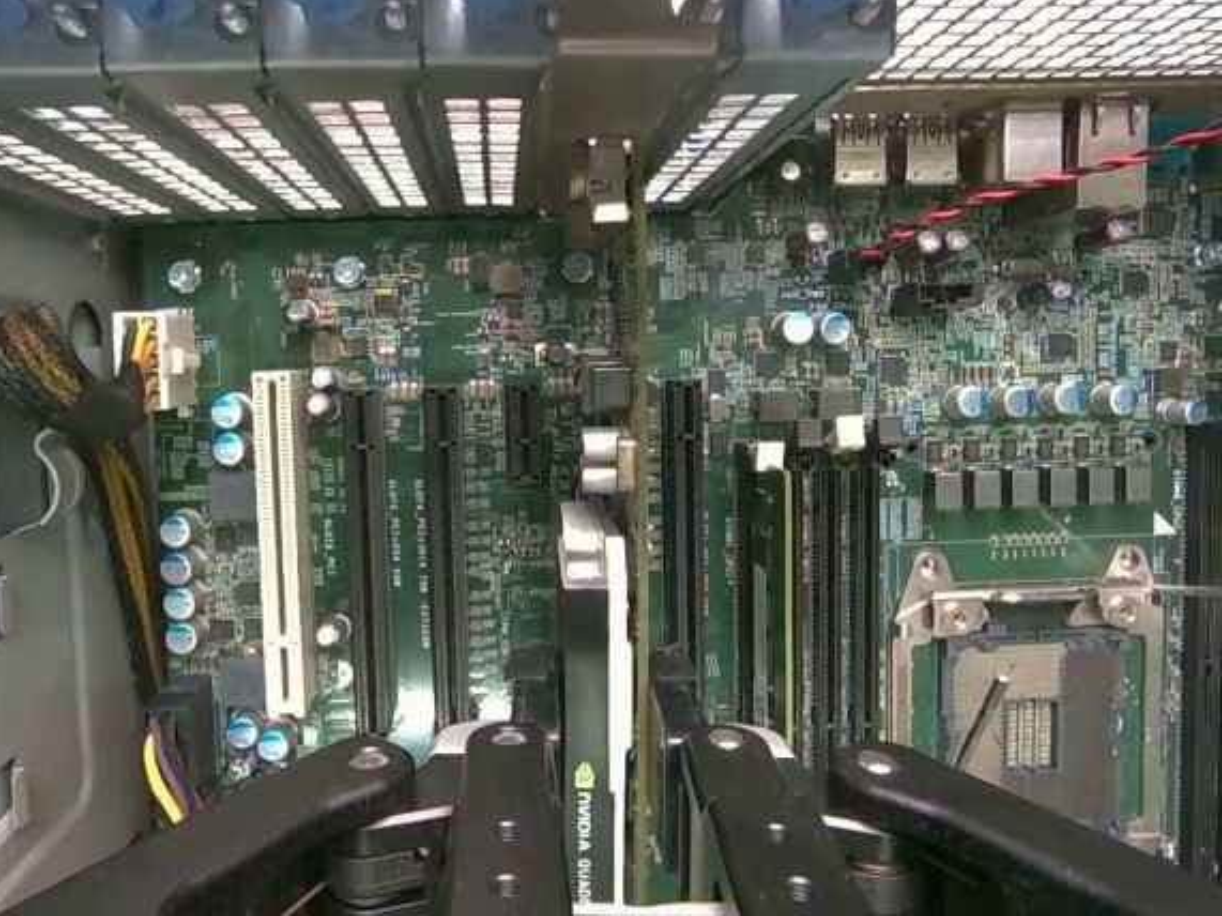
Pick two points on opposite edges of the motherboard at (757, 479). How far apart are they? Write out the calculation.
Actual size: about 27.7 cm
Opposite edges: (156, 436), (1189, 510)
Apparent size = sqrt((1189 - 156)^2 + (510 - 436)^2) = 1036 px
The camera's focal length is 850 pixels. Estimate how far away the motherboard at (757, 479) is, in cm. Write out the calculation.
Distance = focal length * actual size / apparent size = 850 * 27.7 / 1036 = 22.7 cm
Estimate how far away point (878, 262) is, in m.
0.202
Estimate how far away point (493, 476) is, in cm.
21.9
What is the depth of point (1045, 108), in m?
0.191
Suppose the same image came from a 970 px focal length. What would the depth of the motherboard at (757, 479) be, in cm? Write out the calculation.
Distance = focal length * actual size / apparent size = 970 * 27.7 / 1036 = 25.9 cm
